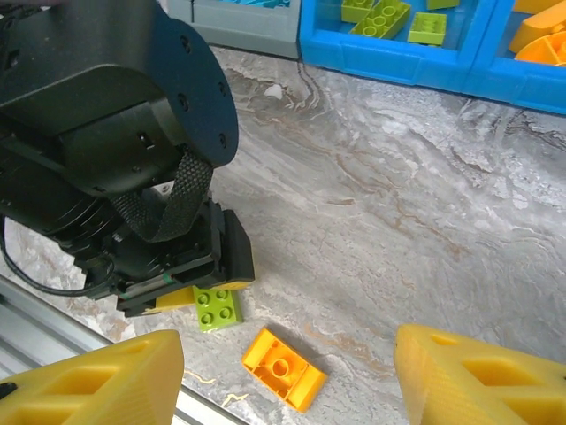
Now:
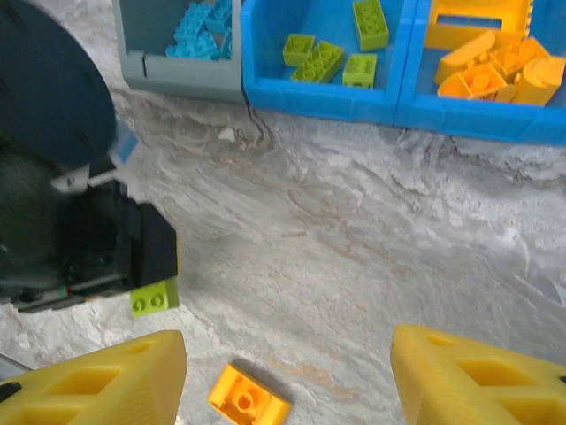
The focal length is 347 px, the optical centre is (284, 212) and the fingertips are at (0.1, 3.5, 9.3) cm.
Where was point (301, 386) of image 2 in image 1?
[339, 358]
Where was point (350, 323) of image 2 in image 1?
[395, 299]
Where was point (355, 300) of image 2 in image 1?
[401, 276]
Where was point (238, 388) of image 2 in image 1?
[273, 353]
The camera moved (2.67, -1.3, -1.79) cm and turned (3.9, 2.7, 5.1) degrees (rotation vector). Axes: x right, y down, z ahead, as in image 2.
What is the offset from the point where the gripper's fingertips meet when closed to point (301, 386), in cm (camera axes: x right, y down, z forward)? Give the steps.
In image 1: (339, 358)
Lens distortion: small
Corrected for the turn = (339, 358) rotated by (-3.9, -2.7, -5.1) degrees = (338, 380)
Parallax in x = 338 - 301 = 37 px
Pixels from centre = 338 - 284 = 54 px
Depth = (focal length * move right - pixels from centre * move ahead) / parallax = (347 * 2.67 - 54 * (-1.79)) / 37 = (926.49 - (-96.66)) / 37 = 1023.15 / 37 = 27.7 cm
Right of the camera = (x - centre x) * depth / focal length = (301 - 284) * 27.7 / 347 = 1.4 cm
Down from the camera = (y - centre y) * depth / focal length = (386 - 212) * 27.7 / 347 = 13.9 cm
From the fingertips = (right, down, depth) - fingertips = (1.4, 13.9, 27.7) - (0.1, 3.5, 9.3) = (1.3, 10.4, 18.4) cm
Between the fingers? no
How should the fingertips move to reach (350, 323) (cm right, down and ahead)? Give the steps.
In image 1: (395, 299)
Lens distortion: small
Corrected for the turn = (395, 299) rotated by (-3.9, -2.7, -5.1) degrees = (387, 313)
Parallax in x = 387 - 350 = 37 px
Pixels from centre = 387 - 284 = 103 px
Depth = (focal length * move right - pixels from centre * move ahead) / parallax = (347 * 2.67 - 103 * (-1.79)) / 37 = (926.49 - (-184.37)) / 37 = 1110.86 / 37 = 30.0 cm
Right of the camera = (x - centre x) * depth / focal length = (350 - 284) * 30.0 / 347 = 5.7 cm
Down from the camera = (y - centre y) * depth / focal length = (323 - 212) * 30.0 / 347 = 9.6 cm
From the fingertips = (right, down, depth) - fingertips = (5.7, 9.6, 30.0) - (0.1, 3.5, 9.3) = (5.6, 6.1, 20.7) cm
Between the fingers? no
